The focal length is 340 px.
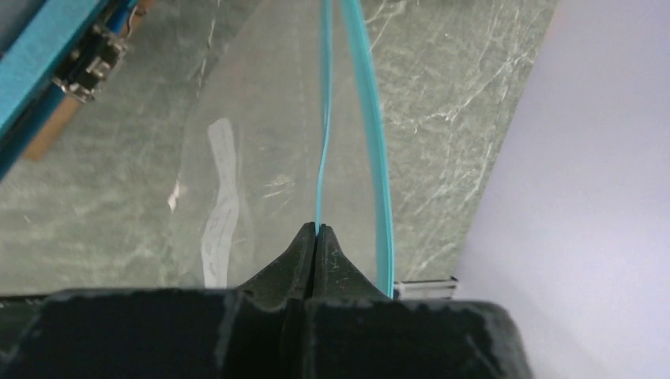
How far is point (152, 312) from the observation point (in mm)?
33

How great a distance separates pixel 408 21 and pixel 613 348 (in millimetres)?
598

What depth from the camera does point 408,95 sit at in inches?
20.65

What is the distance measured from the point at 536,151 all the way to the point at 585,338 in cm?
34.0

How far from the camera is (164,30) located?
330 millimetres

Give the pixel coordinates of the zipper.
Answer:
(371, 118)

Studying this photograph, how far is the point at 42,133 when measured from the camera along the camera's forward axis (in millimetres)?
296

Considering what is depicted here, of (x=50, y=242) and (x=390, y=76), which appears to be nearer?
(x=50, y=242)

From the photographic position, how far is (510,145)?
2.331 feet

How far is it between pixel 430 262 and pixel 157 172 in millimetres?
542

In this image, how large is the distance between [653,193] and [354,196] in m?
0.463

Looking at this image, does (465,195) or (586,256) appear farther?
(465,195)

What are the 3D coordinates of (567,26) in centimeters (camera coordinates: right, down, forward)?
(44.9, -31.8, 64.8)

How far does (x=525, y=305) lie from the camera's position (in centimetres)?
64.7

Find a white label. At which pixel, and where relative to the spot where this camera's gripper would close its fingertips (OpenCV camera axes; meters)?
(221, 205), offset (-0.132, 0.000, 0.270)

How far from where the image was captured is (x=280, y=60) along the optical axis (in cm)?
40.7

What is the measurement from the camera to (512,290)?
0.669 m

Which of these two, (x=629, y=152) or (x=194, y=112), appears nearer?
(x=194, y=112)

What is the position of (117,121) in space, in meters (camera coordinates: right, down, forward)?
(-0.214, -0.070, 0.333)
